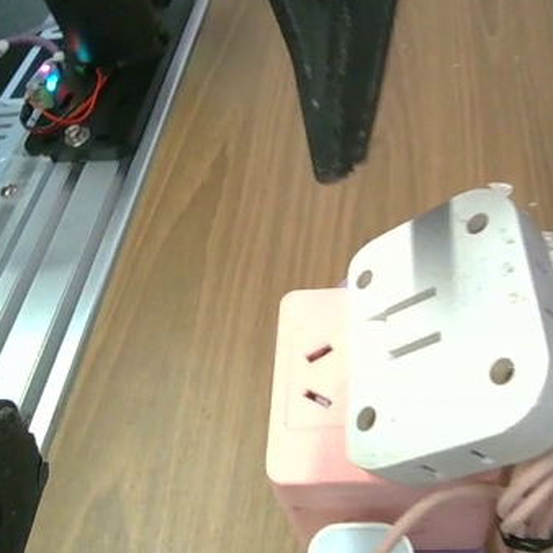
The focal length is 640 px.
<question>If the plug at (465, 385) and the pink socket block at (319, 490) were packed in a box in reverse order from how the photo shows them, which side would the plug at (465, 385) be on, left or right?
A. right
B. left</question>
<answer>B. left</answer>
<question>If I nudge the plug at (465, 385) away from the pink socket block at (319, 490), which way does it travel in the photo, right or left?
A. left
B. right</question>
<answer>B. right</answer>
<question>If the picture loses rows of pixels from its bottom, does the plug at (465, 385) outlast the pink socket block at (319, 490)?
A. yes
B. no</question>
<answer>A. yes</answer>
